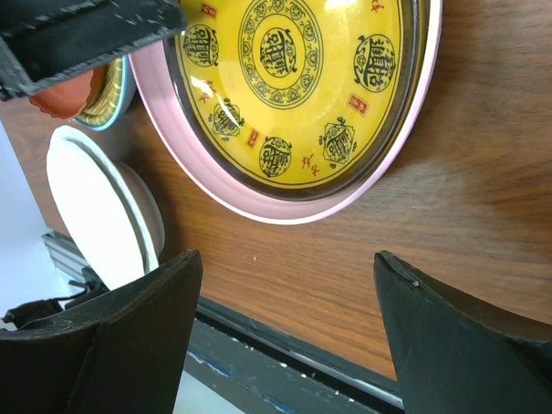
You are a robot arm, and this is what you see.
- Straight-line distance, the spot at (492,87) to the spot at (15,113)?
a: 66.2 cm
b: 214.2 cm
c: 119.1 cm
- a
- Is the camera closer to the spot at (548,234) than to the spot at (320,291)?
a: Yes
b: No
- a
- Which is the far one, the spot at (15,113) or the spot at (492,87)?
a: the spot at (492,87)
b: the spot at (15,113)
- b
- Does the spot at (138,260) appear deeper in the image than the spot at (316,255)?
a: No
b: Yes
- b
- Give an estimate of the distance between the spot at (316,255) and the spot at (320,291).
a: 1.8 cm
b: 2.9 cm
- b
